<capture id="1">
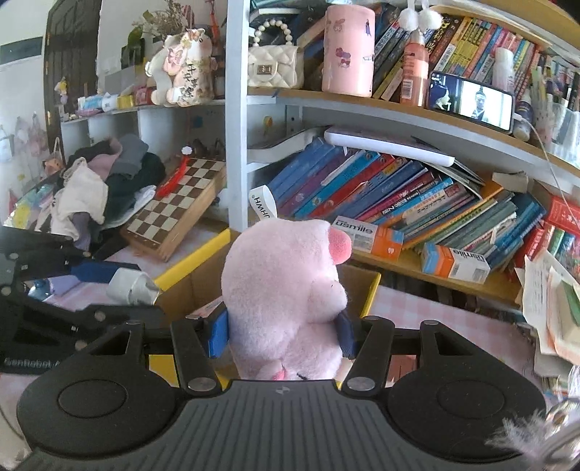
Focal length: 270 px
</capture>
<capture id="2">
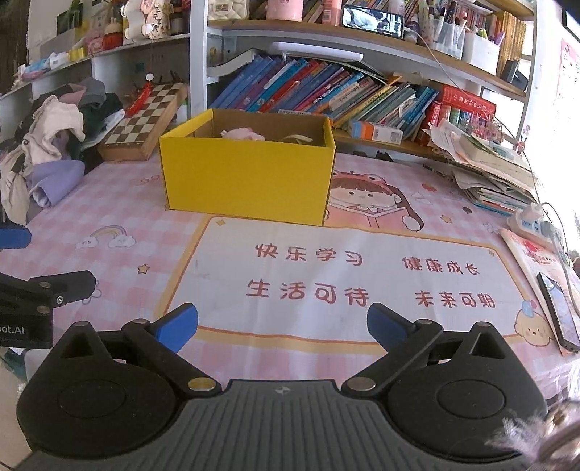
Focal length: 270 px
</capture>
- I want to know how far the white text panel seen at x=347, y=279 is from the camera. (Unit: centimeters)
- The depth is 30.9 centimetres.
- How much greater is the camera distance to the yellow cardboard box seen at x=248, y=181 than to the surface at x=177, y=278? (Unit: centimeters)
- Estimated 6.3 centimetres.
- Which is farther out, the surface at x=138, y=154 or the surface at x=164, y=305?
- The surface at x=138, y=154 lies farther out.
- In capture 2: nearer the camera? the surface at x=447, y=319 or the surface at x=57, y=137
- The surface at x=447, y=319 is nearer the lens.
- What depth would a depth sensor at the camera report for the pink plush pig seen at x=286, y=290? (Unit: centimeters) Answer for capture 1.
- I'd say 11.3 centimetres.
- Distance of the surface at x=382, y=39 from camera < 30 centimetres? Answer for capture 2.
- No
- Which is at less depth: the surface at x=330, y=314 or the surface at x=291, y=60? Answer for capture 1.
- Should be the surface at x=330, y=314.
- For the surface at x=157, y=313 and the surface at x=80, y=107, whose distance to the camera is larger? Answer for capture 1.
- The more distant is the surface at x=80, y=107.
